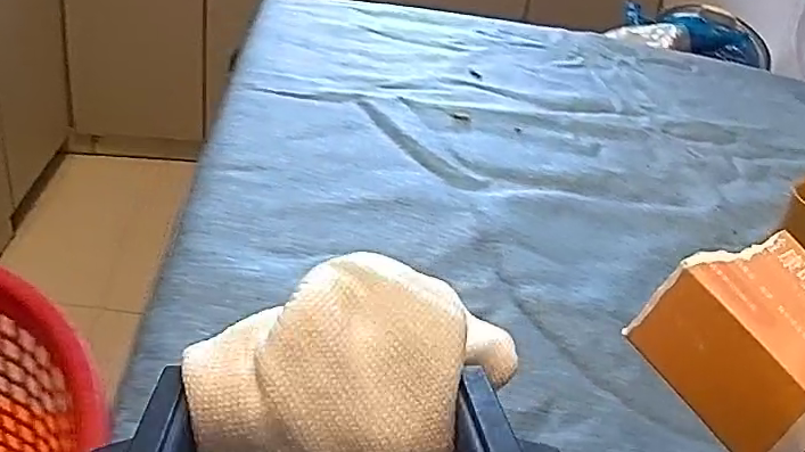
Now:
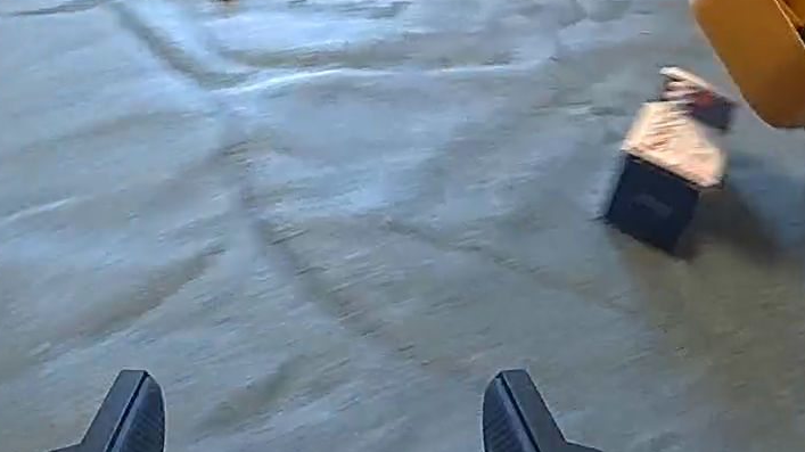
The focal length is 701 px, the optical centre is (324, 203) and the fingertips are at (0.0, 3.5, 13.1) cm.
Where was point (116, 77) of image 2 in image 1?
[378, 164]
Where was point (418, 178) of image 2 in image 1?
[627, 282]
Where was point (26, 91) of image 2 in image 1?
[299, 160]
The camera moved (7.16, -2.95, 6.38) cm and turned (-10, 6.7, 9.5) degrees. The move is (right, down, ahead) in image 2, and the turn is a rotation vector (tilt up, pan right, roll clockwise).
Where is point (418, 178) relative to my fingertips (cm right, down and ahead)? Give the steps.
In image 1: (627, 282)
Lens distortion: too large to triangulate
Depth ~ 26.1 cm
Right of the camera = (x - centre x) * depth / focal length = (418 - 324) * 26.1 / 701 = 3.5 cm
Down from the camera = (y - centre y) * depth / focal length = (178 - 203) * 26.1 / 701 = -0.9 cm
From the fingertips = (right, down, depth) - fingertips = (3.5, -0.9, 26.1) - (0.0, 3.5, 13.1) = (3.5, -4.4, 13.0) cm
If I closed now, would that point be between the fingertips? no
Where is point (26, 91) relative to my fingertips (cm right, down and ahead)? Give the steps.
In image 1: (299, 160)
Lens distortion: too large to triangulate
Depth ~ 29.7 cm
Right of the camera ~ -13.6 cm
Down from the camera ~ -5.1 cm
From the fingertips = (right, down, depth) - fingertips = (-13.6, -5.1, 29.7) - (0.0, 3.5, 13.1) = (-13.6, -8.6, 16.6) cm
If I closed now, would that point be between the fingertips? no
